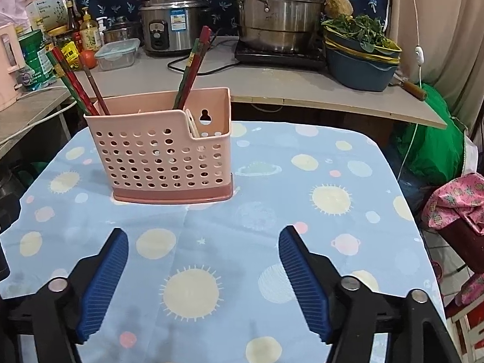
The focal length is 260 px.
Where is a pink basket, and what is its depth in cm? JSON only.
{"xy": [154, 160], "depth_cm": 33.2}
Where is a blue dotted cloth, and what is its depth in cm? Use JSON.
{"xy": [205, 340], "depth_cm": 22.0}
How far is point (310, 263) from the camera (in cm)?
8.1
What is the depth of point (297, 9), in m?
0.594
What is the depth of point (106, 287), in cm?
8.7
